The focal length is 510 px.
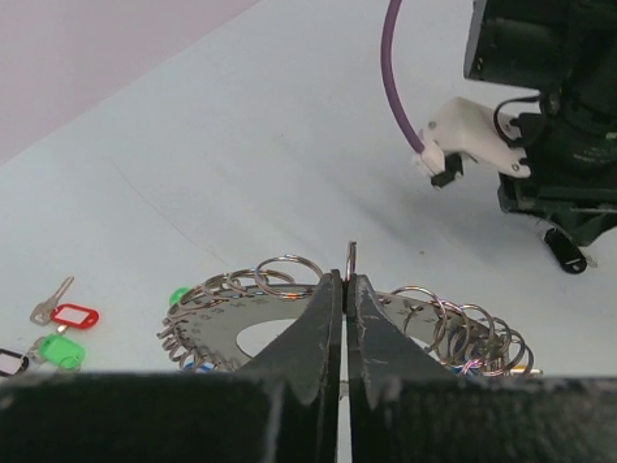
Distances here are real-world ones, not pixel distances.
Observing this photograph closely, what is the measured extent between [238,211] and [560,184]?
1.032 ft

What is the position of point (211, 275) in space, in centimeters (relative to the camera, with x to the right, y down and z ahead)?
(-9.2, 4.1, 49.5)

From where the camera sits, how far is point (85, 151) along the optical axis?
0.627m

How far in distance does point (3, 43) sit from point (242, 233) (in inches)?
13.15

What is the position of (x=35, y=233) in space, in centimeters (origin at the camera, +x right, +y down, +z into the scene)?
(-29.2, 0.2, 57.0)

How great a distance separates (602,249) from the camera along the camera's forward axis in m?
0.426

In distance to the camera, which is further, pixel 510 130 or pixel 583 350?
pixel 583 350

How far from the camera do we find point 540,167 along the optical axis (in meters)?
0.333

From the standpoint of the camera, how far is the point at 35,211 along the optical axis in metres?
0.589

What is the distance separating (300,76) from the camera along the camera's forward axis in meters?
0.628

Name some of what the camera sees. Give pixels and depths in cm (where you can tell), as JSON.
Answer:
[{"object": "black tag", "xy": [7, 362], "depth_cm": 48.0}, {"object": "bare silver key", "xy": [51, 301], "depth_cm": 51.4}, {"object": "green tag", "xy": [61, 353], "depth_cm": 47.4}, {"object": "red tag", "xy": [77, 316], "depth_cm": 49.1}, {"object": "keyring", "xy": [240, 316]}]

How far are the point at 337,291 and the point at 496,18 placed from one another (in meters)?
0.214

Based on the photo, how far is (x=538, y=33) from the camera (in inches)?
10.49

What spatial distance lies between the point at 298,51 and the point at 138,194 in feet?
0.886

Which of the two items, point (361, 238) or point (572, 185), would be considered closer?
point (572, 185)

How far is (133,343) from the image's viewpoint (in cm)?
47.1

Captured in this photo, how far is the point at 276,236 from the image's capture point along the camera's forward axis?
504mm

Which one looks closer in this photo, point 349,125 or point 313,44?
point 349,125
